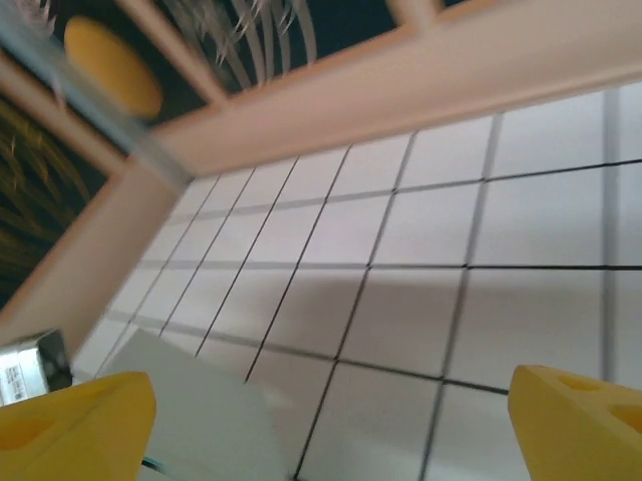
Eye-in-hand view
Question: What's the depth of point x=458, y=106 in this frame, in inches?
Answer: It's roughly 18.7 in from the lens.

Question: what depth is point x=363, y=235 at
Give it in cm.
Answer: Somewhere near 43.5 cm.

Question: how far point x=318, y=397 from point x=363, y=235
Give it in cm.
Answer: My estimate is 17.6 cm.

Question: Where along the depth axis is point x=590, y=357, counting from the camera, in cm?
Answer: Estimated at 25.1 cm.

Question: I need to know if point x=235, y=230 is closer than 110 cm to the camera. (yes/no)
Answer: yes

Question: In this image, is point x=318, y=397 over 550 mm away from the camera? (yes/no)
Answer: no

